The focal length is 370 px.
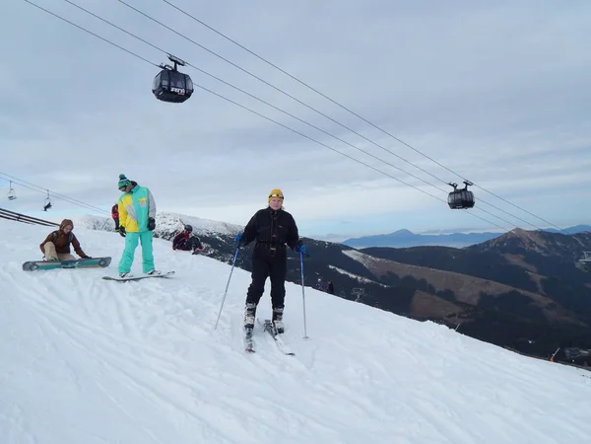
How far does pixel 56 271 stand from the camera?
952 centimetres

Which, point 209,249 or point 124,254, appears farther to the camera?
point 209,249

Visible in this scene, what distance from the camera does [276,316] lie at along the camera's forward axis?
7145 mm

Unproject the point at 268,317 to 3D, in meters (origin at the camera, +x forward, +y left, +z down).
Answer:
(8.43, 0.61, 2.15)

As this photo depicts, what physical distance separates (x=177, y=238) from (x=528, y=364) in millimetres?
14717

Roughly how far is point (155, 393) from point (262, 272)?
281cm

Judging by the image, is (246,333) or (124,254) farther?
(124,254)

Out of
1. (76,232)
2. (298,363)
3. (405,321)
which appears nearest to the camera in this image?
(298,363)

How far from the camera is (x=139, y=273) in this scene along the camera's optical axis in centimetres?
1043

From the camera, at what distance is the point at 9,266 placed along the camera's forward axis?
979 cm

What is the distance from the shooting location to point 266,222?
6.93m

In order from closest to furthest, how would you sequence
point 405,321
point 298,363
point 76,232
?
point 298,363, point 405,321, point 76,232

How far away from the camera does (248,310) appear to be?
678 centimetres

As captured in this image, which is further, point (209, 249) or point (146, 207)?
point (209, 249)

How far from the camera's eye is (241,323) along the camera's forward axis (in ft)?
24.6

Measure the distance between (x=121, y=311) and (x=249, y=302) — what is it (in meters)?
2.64

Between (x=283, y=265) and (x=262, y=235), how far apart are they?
70cm

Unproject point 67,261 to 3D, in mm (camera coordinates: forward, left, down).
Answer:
(9922, 6065, 1061)

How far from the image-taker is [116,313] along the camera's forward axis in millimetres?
7219

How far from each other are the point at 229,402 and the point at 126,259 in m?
6.04

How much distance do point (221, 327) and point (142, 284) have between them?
3.17 m

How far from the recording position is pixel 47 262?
9.69 meters

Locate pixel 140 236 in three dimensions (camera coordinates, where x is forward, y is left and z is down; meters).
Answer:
(9.52, 3.96, 0.36)
